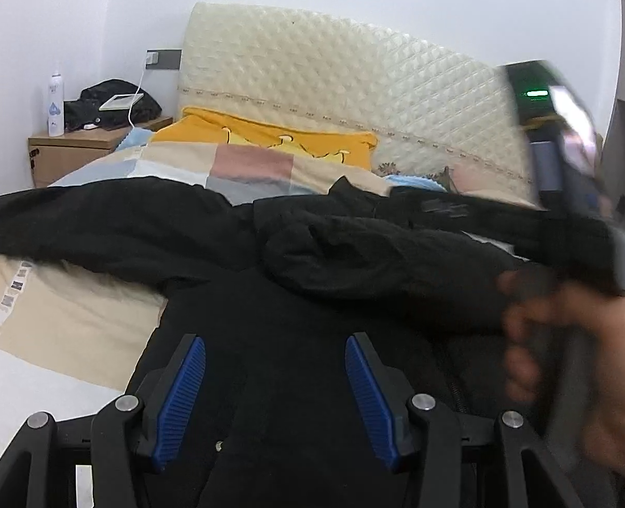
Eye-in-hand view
1. Kindly provide the distance between the spot @ 281,258 and the patchwork quilt @ 38,310. [cm]
29.2 cm
2. How far are pixel 485,127 and pixel 47,262 from each other in cm?
125.3 cm
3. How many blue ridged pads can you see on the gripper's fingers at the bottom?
Two blue pads
4. Would pixel 485,127 be more than 200 cm from the camera in this shot? (yes/no)
no
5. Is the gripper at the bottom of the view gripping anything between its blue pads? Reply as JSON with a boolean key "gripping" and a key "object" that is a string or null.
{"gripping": false, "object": null}
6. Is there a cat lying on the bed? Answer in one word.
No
